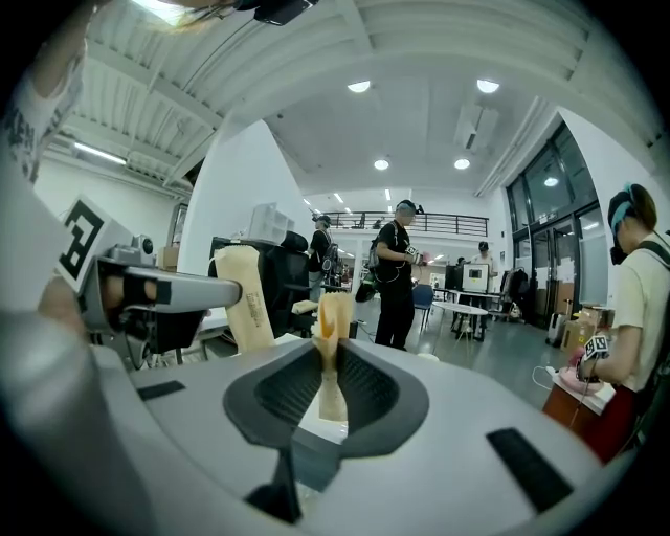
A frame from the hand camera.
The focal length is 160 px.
Q: Quick one: depth of the surface at [418, 192]? Tell me briefly.
A: About 5.96 meters.
Q: Distance of the surface at [452, 240] from camera < 10 meters?
A: Yes
Q: how far the surface at [460, 227] from the surface at [211, 300]
Answer in a sentence.
A: They're about 7.00 meters apart.
